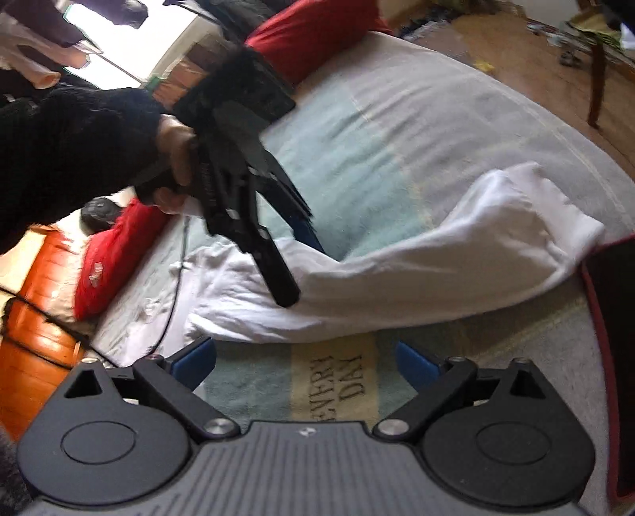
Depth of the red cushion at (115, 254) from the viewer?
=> 97.0 cm
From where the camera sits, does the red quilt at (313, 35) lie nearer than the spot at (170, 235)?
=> Yes
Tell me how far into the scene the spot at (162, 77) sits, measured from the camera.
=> 147.6 cm
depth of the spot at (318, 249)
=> 27.6 cm
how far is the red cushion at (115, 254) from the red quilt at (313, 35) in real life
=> 99.7 cm
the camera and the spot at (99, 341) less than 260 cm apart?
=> Yes
